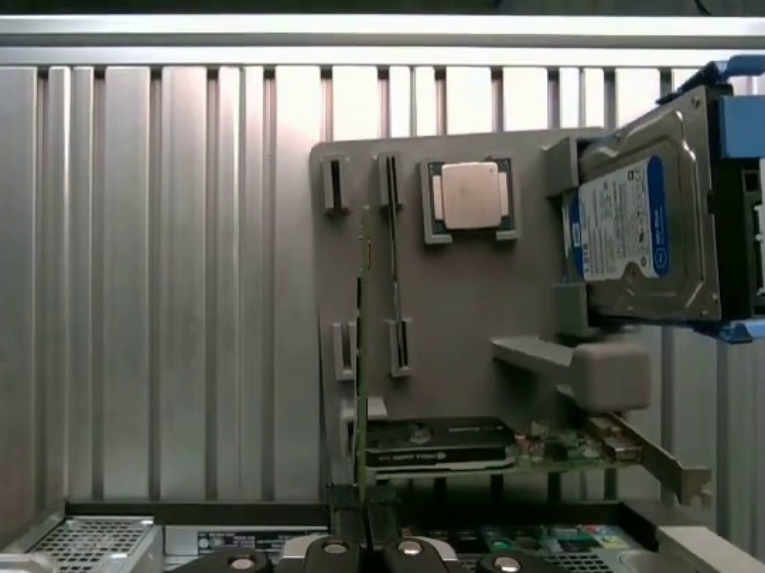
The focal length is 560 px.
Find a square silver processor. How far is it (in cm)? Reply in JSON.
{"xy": [474, 195], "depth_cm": 36.6}
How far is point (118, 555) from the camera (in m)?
0.323
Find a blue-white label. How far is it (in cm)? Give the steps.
Pixel: (631, 231)
Edge pixels: (612, 173), (619, 277)
Size in pixels = sqrt((619 - 612)**2 + (277 - 173)**2) = 104 px
Actual size ~ 5.8 cm
Depth = focal length * actual size / size in pixels = 560 * 5.8 / 104 = 31.2 cm
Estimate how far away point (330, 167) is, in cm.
36.2
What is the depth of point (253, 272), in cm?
38.5
